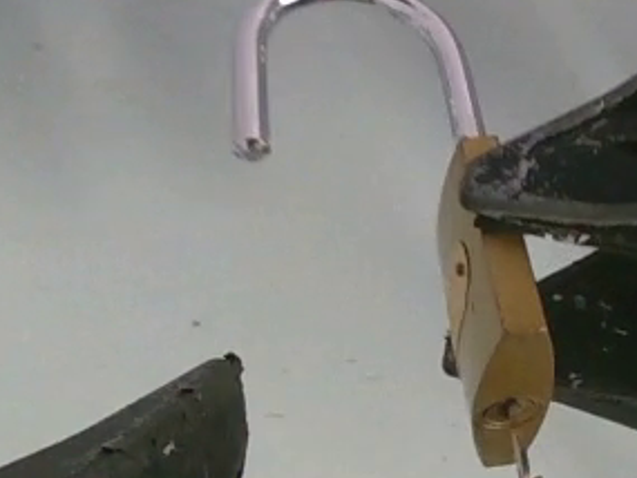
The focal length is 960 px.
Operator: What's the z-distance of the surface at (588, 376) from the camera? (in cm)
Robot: 24.4 cm
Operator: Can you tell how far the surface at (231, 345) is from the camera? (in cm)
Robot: 45.0 cm
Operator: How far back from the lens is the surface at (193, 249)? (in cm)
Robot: 46.9 cm
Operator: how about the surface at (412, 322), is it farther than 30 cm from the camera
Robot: Yes
